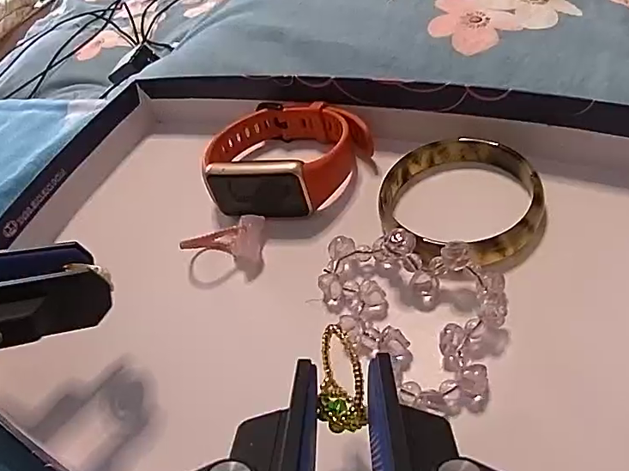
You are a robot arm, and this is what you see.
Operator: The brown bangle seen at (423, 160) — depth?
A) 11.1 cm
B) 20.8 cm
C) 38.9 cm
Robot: B)
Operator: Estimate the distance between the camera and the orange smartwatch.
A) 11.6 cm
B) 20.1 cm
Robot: B)
